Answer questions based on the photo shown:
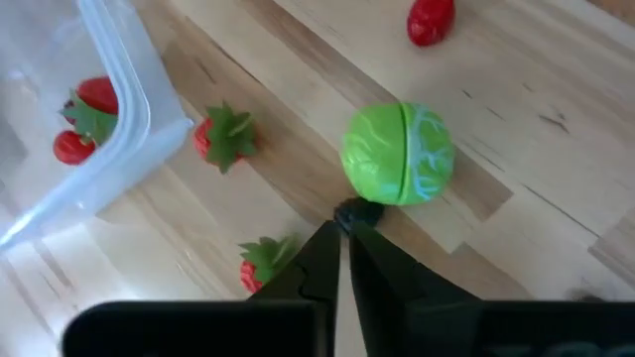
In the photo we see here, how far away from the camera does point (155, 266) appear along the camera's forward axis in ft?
0.76

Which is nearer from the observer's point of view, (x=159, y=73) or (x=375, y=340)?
(x=375, y=340)

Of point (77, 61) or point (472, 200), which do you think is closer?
point (472, 200)

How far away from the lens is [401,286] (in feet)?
0.21

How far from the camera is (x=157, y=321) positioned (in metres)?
0.03

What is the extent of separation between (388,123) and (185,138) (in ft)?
0.48

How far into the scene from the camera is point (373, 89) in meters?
0.18

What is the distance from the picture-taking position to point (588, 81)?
0.502 ft

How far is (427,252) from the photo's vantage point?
6.83 inches

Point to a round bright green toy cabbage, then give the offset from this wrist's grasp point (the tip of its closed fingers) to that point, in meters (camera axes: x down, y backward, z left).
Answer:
[398,154], offset (-0.031, -0.027, -0.023)

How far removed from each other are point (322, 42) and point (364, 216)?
0.11m

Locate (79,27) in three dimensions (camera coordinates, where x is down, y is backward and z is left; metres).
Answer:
(-0.128, -0.263, 0.199)

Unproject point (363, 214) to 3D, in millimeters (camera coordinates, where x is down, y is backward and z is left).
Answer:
(17, -166, -22)

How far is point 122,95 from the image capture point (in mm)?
154

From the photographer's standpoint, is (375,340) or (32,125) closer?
(375,340)

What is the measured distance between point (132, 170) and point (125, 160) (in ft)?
0.10

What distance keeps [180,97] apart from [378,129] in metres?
0.16

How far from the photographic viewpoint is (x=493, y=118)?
165 mm
